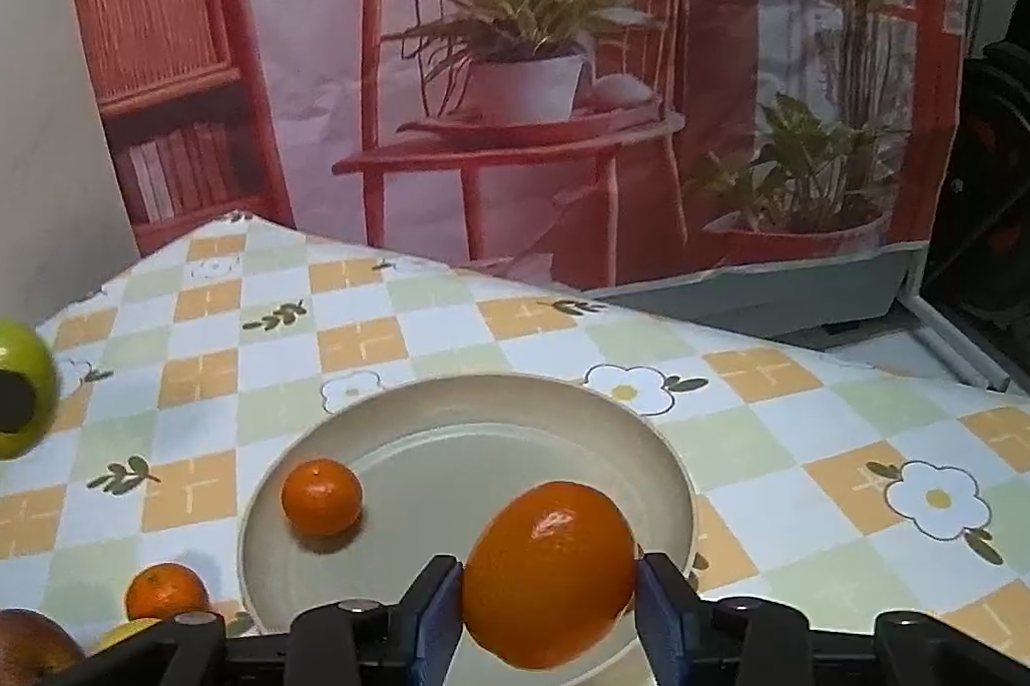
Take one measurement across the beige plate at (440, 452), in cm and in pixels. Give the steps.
Actual size ≈ 19.8 cm
Opposite edges: (243, 521), (675, 458)
Size in the image = √((675 − 243)² + (521 − 458)²) = 437 px
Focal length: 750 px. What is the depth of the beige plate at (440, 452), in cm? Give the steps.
Distance from the camera = focal length × actual size ÷ size in the image = 750 × 19.8 ÷ 437 = 34.0 cm
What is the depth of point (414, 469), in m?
0.365
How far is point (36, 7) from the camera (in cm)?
85.5
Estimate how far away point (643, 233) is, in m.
1.046
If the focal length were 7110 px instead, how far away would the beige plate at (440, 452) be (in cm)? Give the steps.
Distance from the camera = focal length × actual size ÷ size in the image = 7110 × 19.8 ÷ 437 = 322.1 cm
